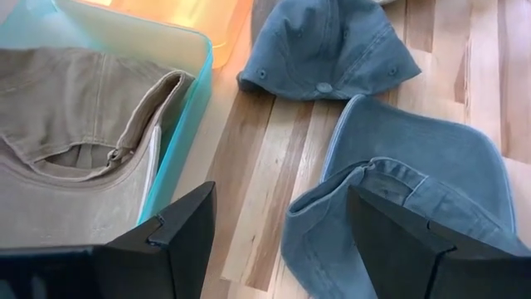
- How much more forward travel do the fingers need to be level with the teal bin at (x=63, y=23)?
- 20.9cm.
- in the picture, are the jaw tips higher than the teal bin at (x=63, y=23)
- No.
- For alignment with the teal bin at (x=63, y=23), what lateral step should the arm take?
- Left by 22.4cm.
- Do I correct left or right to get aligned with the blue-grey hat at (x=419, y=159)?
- Right.
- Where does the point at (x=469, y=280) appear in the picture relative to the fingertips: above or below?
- Below.
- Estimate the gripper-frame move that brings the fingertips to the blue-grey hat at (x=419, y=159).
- Right by 14.6cm; down by 4.6cm; forward by 16.1cm.
